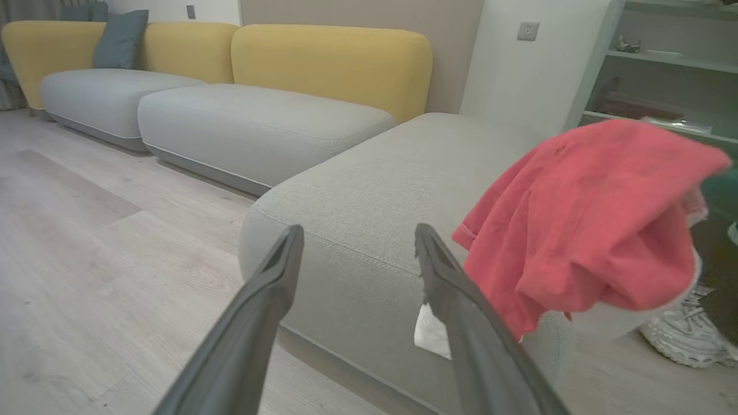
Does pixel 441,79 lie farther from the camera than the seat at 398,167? Yep.
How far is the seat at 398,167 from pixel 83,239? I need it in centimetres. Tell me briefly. About 108.0 cm.
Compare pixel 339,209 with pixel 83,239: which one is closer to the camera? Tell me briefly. I'd say pixel 339,209.
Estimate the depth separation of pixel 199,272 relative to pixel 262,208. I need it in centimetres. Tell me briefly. That's about 29.9 cm.
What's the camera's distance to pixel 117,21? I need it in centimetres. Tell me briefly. I'd estimate 203.6 cm.
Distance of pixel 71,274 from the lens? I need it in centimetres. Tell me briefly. Close to 77.8 cm.
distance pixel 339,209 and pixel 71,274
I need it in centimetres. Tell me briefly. Roughly 87.8 cm in a straight line.
